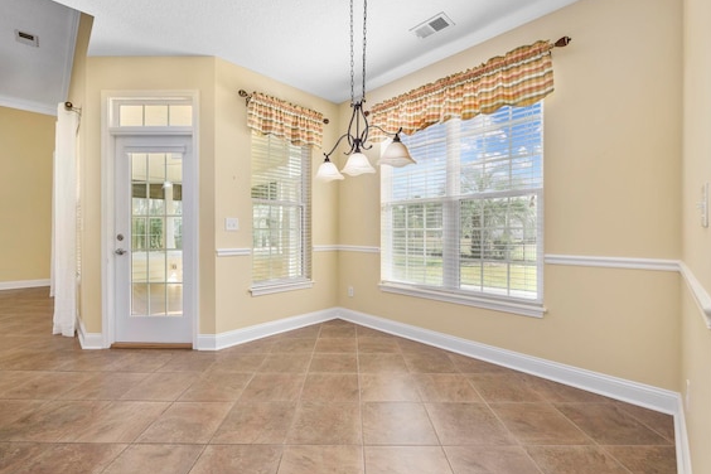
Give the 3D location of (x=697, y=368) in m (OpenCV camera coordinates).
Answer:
(1.37, 0.53, 1.31)

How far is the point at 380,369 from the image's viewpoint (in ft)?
8.30

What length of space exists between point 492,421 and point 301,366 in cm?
145

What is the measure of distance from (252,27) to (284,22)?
0.92ft

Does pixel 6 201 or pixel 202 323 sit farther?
pixel 6 201

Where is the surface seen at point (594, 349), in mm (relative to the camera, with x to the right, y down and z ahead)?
(1634, 776, 2204)

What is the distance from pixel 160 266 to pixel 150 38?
203cm

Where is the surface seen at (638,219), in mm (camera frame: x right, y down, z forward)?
(1797, -109, 2052)

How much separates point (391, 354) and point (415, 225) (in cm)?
131

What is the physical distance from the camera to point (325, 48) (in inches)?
111

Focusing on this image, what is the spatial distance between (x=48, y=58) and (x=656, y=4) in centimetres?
606

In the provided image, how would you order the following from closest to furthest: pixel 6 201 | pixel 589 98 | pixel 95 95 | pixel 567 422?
1. pixel 567 422
2. pixel 589 98
3. pixel 95 95
4. pixel 6 201

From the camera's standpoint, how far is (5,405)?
73.8 inches

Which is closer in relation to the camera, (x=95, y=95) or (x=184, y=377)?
(x=184, y=377)

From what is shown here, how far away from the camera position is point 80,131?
9.92 ft

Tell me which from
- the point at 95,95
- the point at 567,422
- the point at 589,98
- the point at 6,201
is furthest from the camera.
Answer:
the point at 6,201

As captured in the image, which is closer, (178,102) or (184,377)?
(184,377)

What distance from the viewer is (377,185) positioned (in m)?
3.57

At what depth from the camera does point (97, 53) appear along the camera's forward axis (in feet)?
9.06

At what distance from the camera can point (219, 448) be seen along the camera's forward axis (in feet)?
5.15

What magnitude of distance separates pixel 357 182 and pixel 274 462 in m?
2.91

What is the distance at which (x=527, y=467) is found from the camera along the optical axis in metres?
1.50

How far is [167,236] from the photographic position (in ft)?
9.57
